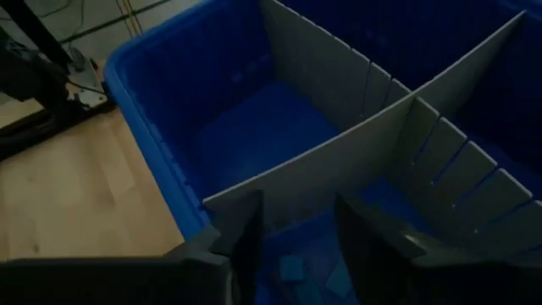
distance camera to the blue block at column 290, row 262 (meters): 0.374
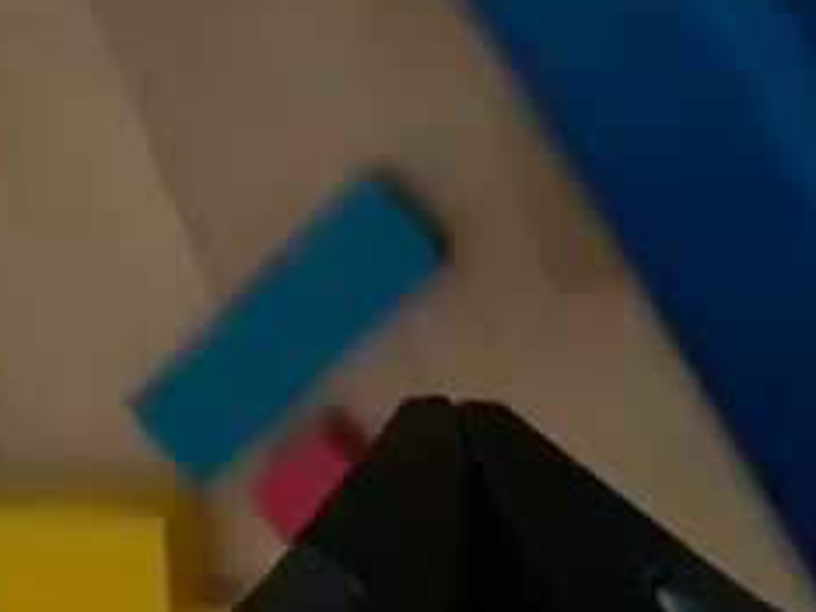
distance camera to the blue block at column 362, row 253 (meters): 0.281
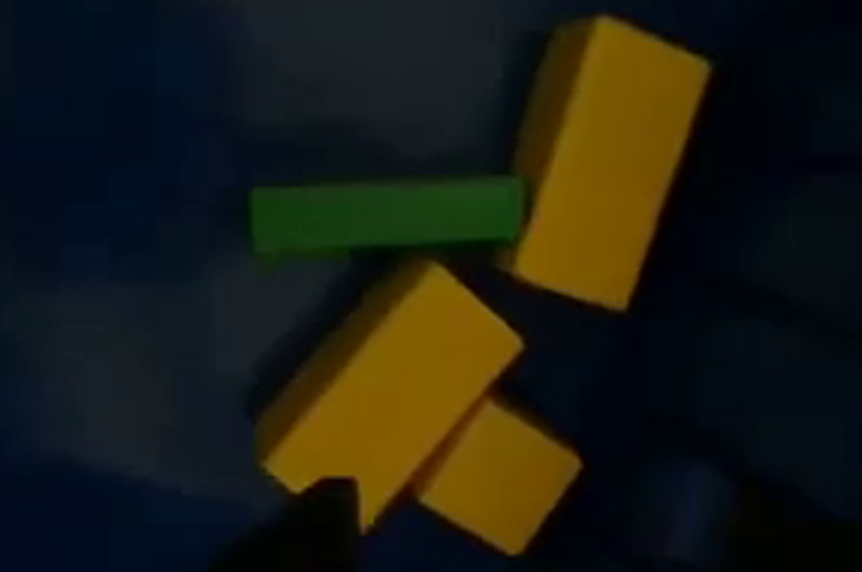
distance camera to the green block at column 456, row 209 (meters): 0.206
